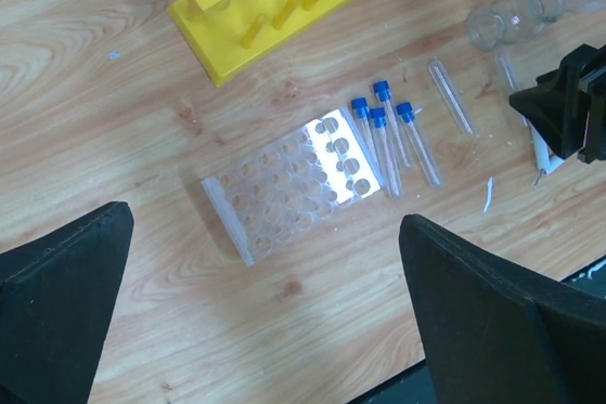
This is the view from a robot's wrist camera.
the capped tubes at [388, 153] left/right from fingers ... 10.8 cm to the right
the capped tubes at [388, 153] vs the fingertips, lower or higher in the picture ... higher
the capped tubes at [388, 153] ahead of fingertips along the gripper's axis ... 19.4 cm
